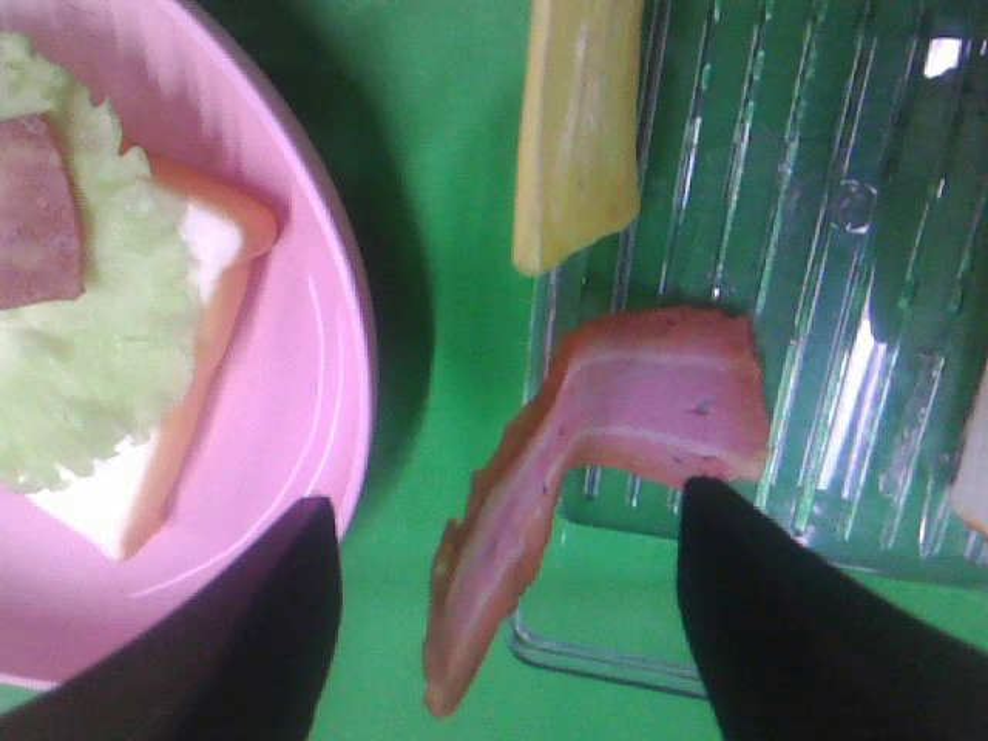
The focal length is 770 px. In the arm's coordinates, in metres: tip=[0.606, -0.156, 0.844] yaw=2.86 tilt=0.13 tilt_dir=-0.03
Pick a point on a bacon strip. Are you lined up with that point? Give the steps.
Bacon strip: pixel (653, 394)
Where the gripper would land: (536, 499)
Error right in the picture ≈ 0.026 m
Error up in the picture ≈ -0.002 m
Picture right, in the arm's axes = (cos(yaw), sin(yaw)) = (cos(2.86), sin(2.86)) = (-0.961, 0.278)
Picture up, in the arm's axes = (-sin(yaw), cos(yaw)) = (-0.278, -0.961)
Move = error right * picture right + error up * picture up = 0.026 * (-0.961, 0.278) + (-0.002) * (-0.278, -0.961) = (-0.024, 0.009) m
Target = tip + move = (0.606, -0.156) + (-0.024, 0.009) = (0.582, -0.147) m
Distance to move = sqrt((-0.024)^2 + 0.009^2) = 0.026 m
Lined up (within 0.02 m)? 0.026 >= 0.02, so no
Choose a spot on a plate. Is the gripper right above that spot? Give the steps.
Plate: pixel (286, 425)
Where the gripper would land: (536, 499)
Error right in the picture ≈ -0.071 m
Error up in the picture ≈ -0.024 m, after correcting for the viewing angle (in raw pixels, the point is above the landing spot)
Picture right, in the arm's axes = (cos(yaw), sin(yaw)) = (cos(2.86), sin(2.86)) = (-0.961, 0.278)
Picture up, in the arm's axes = (-sin(yaw), cos(yaw)) = (-0.278, -0.961)
Move = error right * picture right + error up * picture up = -0.071 * (-0.961, 0.278) + (-0.024) * (-0.278, -0.961) = (0.075, 0.003) m
Target = tip + move = (0.606, -0.156) + (0.075, 0.003) = (0.681, -0.153) m
Distance to move = sqrt(0.075^2 + 0.003^2) = 0.075 m
Lined up (within 0.02 m)? 0.075 >= 0.02, so no
